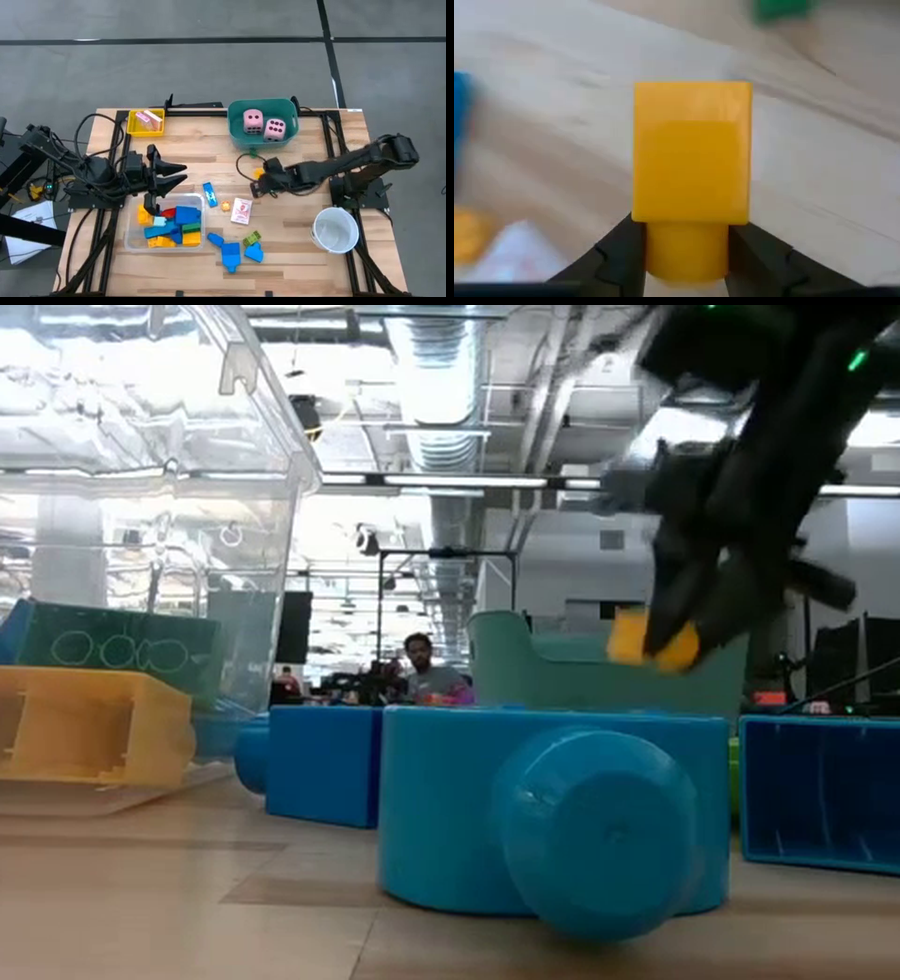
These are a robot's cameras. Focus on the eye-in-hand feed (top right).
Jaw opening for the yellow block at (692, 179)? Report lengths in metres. roughly 0.032 metres
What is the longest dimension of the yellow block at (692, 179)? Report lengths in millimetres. roughly 56 millimetres
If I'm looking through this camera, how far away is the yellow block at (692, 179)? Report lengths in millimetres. roughly 83 millimetres
